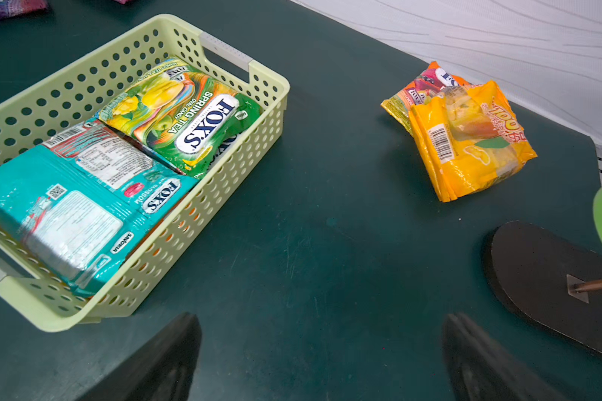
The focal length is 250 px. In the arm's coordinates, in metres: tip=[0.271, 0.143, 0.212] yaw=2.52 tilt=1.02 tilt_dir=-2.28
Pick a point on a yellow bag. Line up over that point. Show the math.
Yellow bag: pixel (473, 145)
Where the gripper would land: (289, 343)
Error right in the picture ≈ 0.230 m
Error up in the picture ≈ 0.219 m
Picture right, in the arm's axes = (cos(yaw), sin(yaw)) = (cos(2.52), sin(2.52)) = (-0.813, 0.582)
Picture up, in the arm's axes = (-sin(yaw), cos(yaw)) = (-0.582, -0.813)
Move = error right × picture right + error up × picture up = 0.230 × (-0.813, 0.582) + 0.219 × (-0.582, -0.813) = (-0.314, -0.044) m
Target = tip + move = (0.271, 0.143) + (-0.314, -0.044) = (-0.043, 0.099) m
Length of the move = √((-0.314)² + (-0.044)²) = 0.317 m
Already lined up (within 0.02 m)? 0.317 ≥ 0.02, so no
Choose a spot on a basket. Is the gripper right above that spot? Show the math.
Basket: pixel (60, 101)
Where the gripper would land: (289, 343)
Error right in the picture ≈ -0.271 m
Error up in the picture ≈ 0.210 m
Picture right, in the arm's axes = (cos(yaw), sin(yaw)) = (cos(2.52), sin(2.52)) = (-0.813, 0.582)
Picture up, in the arm's axes = (-sin(yaw), cos(yaw)) = (-0.582, -0.813)
Move = error right × picture right + error up × picture up = -0.271 × (-0.813, 0.582) + 0.210 × (-0.582, -0.813) = (0.098, -0.328) m
Target = tip + move = (0.271, 0.143) + (0.098, -0.328) = (0.369, -0.185) m
Length of the move = √(0.098² + (-0.328)²) = 0.342 m
Lined up (within 0.02 m)? 0.342 ≥ 0.02, so no
